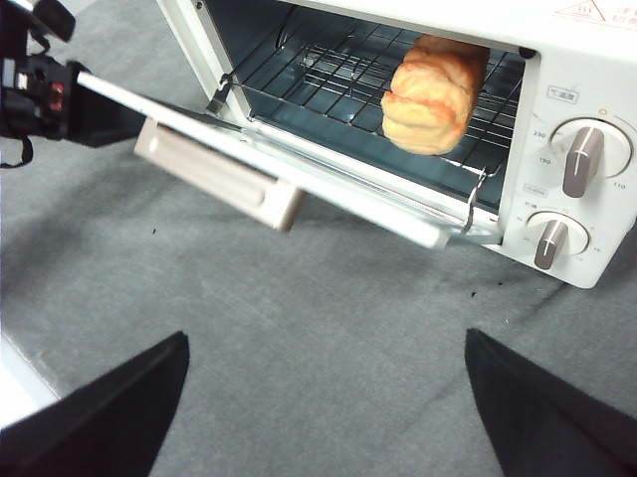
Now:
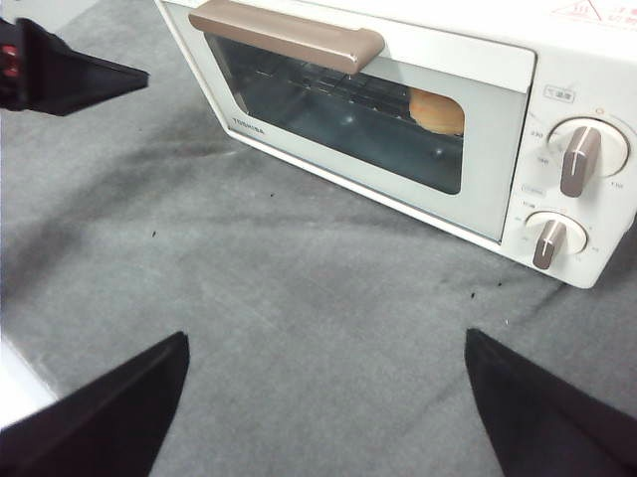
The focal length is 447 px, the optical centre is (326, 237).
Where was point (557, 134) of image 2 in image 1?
[560, 134]
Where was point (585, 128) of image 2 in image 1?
[588, 129]
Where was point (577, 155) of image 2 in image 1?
[580, 155]
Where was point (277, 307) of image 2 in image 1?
[277, 305]
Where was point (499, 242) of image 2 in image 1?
[500, 242]
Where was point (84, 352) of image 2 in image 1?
[83, 348]
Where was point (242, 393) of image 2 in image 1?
[242, 390]
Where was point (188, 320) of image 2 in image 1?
[188, 317]
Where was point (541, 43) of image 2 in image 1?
[544, 43]
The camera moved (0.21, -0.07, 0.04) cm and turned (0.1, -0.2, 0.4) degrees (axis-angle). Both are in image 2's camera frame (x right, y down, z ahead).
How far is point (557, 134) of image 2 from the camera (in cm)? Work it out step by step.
Same point in image 1: (560, 134)
Lens distortion: small
Without the rotation = (560, 134) rotated by (-0.1, 0.2, -0.4) degrees = (561, 133)
Shift in x = 561 - 557 = 4 px, too small to triangulate
Estimated depth: about 22.6 cm
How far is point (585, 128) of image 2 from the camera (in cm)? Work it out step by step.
Same point in image 1: (588, 129)
Lens distortion: small
Without the rotation = (588, 129) rotated by (-0.1, 0.2, -0.4) degrees = (589, 128)
Shift in x = 589 - 585 = 4 px, too small to triangulate
Estimated depth: about 21.1 cm
